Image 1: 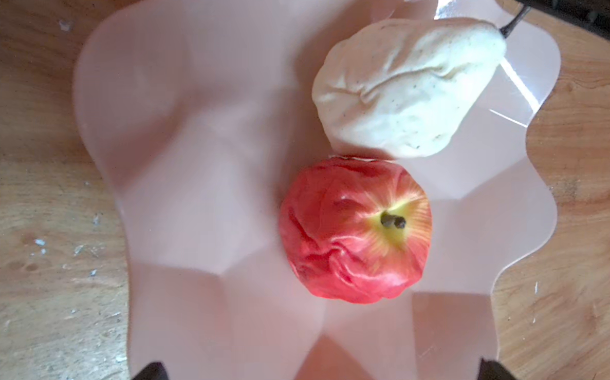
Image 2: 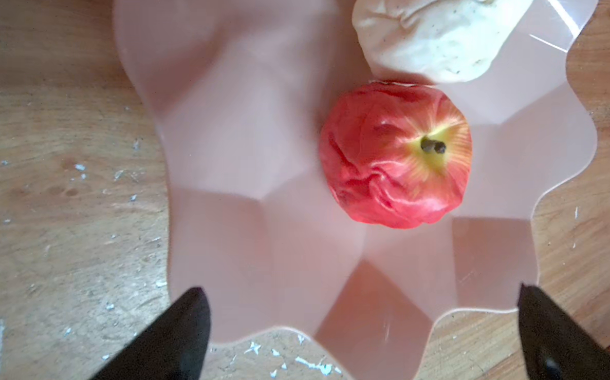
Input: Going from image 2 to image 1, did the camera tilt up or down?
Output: up
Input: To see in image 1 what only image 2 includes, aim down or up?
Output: down
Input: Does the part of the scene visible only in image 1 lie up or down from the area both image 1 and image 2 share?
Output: up
